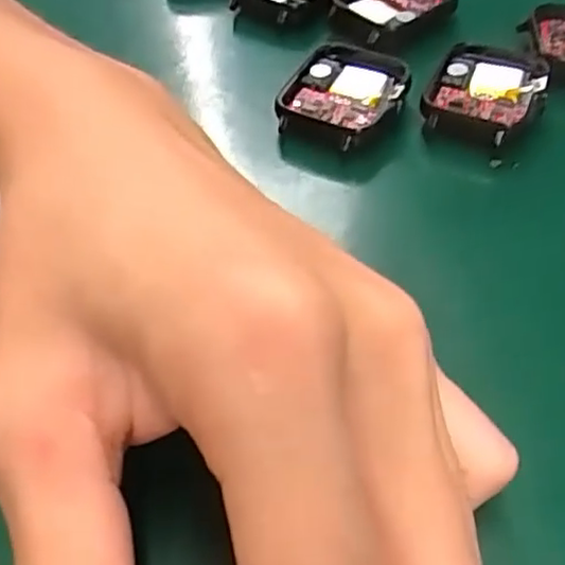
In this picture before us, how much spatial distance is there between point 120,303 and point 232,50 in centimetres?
19.4

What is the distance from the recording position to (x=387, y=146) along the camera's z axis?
23.9 cm

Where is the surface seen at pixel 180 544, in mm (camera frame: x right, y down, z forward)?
(-22, 58, 147)

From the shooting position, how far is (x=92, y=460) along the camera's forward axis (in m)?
0.12

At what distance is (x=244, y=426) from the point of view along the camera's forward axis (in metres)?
0.10

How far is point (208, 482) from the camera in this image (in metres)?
0.14

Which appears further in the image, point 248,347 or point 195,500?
point 195,500

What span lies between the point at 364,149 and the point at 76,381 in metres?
0.15

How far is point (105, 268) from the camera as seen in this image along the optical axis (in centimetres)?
12.1

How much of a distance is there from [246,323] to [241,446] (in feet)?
0.06

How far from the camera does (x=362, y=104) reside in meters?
0.24

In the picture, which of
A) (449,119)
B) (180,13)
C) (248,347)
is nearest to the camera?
(248,347)

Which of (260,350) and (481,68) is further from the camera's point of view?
(481,68)

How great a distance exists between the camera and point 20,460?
4.51 inches

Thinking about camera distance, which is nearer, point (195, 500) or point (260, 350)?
point (260, 350)

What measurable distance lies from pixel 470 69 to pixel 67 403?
193 mm

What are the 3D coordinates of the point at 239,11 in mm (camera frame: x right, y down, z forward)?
(-17, -105, 292)

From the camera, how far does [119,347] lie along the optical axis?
0.12 meters

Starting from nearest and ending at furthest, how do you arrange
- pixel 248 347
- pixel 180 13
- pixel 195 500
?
pixel 248 347 < pixel 195 500 < pixel 180 13

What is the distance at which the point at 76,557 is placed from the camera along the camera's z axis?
0.355ft

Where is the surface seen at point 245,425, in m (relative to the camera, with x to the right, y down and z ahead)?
(-0.005, 0.020, 0.096)

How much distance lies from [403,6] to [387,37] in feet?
0.08
